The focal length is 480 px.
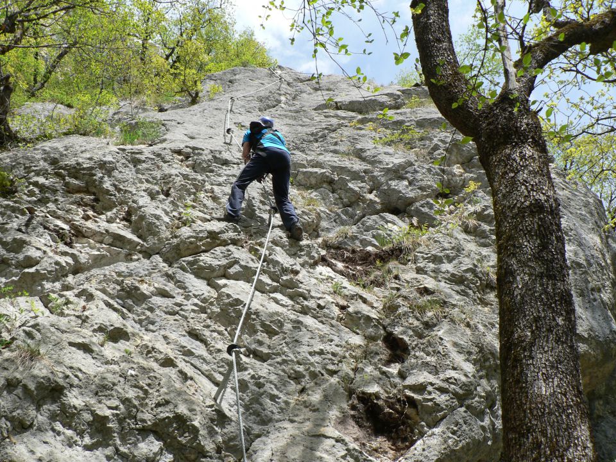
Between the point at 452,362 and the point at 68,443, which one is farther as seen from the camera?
the point at 452,362

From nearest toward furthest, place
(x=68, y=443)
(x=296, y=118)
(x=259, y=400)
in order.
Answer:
(x=68, y=443), (x=259, y=400), (x=296, y=118)

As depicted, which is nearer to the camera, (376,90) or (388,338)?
(388,338)

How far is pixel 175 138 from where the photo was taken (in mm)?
7980

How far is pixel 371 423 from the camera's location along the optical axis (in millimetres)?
4559

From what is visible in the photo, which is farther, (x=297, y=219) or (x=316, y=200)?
(x=316, y=200)

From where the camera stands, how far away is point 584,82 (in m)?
6.52

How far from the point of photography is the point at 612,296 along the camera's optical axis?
6723 millimetres

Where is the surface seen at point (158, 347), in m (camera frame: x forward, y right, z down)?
(4.44, -1.40, 1.09)

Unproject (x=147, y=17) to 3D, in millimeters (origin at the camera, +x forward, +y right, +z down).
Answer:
(17266, -5825, -7755)

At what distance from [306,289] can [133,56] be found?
7.99m

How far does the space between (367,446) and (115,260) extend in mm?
3407

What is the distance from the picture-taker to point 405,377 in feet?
16.2

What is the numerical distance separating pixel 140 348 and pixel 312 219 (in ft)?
11.7

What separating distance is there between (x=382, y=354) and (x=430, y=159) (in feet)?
15.2

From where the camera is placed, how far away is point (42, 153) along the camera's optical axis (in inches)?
254

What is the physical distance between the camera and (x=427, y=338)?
206 inches

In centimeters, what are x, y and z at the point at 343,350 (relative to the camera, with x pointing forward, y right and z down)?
(511, 38, 128)

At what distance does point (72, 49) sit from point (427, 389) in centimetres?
1144

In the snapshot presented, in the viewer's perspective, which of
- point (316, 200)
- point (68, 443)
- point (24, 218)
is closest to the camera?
point (68, 443)

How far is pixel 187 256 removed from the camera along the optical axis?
570cm

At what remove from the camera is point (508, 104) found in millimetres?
4070

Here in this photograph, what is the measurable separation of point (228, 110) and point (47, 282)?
5.53 m
